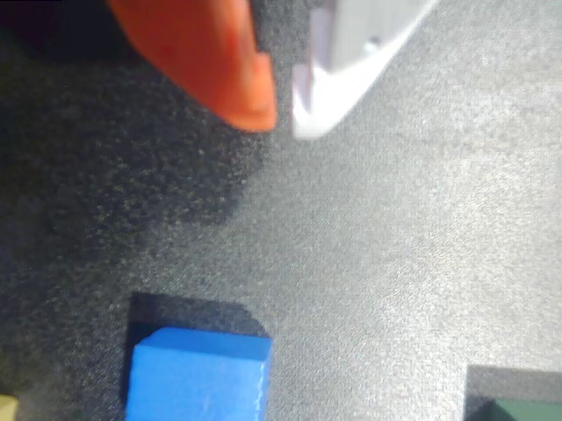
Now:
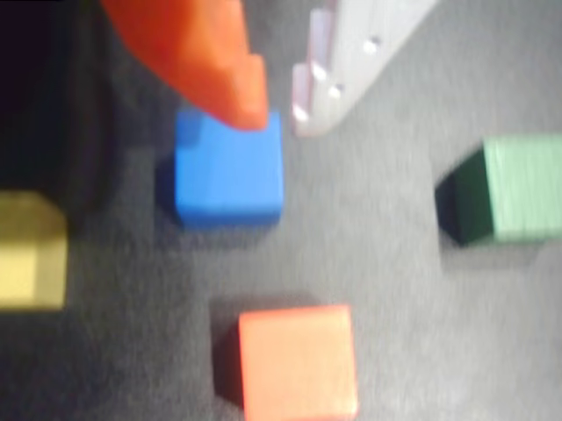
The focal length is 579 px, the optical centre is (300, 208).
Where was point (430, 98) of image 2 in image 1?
[482, 306]
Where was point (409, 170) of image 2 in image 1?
[434, 402]
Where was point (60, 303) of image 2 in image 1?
out of view
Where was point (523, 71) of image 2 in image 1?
out of view
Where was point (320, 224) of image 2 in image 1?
out of view
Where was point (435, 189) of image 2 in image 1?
out of view
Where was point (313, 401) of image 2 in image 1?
out of view
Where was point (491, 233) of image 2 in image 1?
out of view
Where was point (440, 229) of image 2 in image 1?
out of view
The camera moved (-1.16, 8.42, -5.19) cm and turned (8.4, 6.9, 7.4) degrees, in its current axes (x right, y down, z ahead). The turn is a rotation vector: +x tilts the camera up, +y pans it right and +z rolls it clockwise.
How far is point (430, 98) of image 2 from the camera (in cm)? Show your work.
Same point in image 1: (482, 306)
Lens distortion: small
Corrected for the turn = (482, 306) rotated by (-8.4, -6.9, -7.4) degrees = (429, 371)
Parallax in y = 371 − 98 = 273 px
Pixels from centre = 371 − 208 = 163 px
Depth = (focal length × move down − pixels from centre × move ahead) ÷ parallax = (579 × 8.42 − 163 × (-5.19)) ÷ 273 = (4875.18 − (-845.97)) ÷ 273 = 5721.15 ÷ 273 = 21.0 cm
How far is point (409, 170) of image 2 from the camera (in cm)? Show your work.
Same point in image 1: (434, 402)
Lens distortion: too large to triangulate
Depth by eye ≈ 20.0 cm
